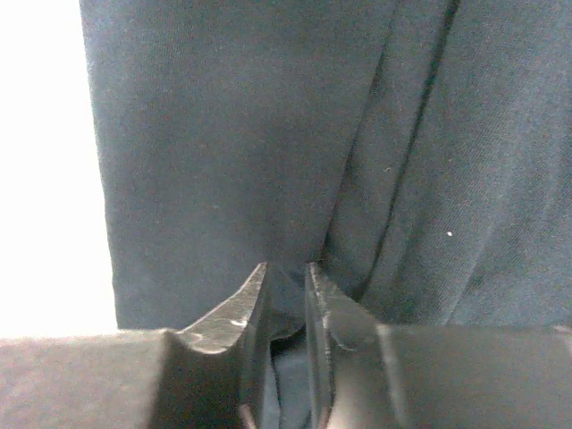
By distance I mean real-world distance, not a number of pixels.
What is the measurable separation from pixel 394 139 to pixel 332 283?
0.053 meters

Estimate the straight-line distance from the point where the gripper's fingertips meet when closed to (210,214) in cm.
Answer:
4.0

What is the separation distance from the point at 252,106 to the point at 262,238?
2.10 inches

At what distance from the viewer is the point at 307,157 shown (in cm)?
13.0

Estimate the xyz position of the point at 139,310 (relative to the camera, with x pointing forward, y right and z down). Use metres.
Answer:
(0.193, -0.083, 0.052)

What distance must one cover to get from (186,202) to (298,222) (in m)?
0.050

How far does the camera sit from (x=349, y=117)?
0.396 ft

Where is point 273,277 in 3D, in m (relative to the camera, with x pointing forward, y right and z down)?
(0.155, -0.008, 0.027)

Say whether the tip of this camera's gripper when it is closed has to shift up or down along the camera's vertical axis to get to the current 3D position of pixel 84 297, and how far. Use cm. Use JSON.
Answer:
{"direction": "down", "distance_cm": 2.8}

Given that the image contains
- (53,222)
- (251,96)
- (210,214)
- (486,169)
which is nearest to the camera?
(486,169)

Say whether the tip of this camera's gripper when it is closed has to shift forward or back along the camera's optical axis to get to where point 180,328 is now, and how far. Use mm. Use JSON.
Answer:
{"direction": "forward", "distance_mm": 43}

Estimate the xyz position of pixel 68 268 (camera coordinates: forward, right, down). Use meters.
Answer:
(0.215, -0.137, 0.032)

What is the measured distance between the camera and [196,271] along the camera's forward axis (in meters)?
0.169

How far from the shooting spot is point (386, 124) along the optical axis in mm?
119

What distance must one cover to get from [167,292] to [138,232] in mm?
36

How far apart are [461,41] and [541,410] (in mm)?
101

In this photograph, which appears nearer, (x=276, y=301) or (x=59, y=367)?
(x=59, y=367)

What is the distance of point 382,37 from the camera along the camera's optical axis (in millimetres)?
108

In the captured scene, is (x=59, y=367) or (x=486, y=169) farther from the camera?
(x=486, y=169)

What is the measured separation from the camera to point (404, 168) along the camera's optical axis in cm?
12.0

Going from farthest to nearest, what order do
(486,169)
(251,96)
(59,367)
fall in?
1. (251,96)
2. (486,169)
3. (59,367)

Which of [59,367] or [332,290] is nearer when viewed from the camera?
[59,367]

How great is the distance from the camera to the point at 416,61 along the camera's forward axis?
109 millimetres

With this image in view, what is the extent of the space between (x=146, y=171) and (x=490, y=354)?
14.6 cm

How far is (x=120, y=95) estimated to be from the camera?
0.135m

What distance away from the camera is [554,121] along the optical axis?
0.333ft

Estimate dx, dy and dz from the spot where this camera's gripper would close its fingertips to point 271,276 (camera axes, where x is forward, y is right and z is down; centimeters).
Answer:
(-0.5, -0.6, 0.1)
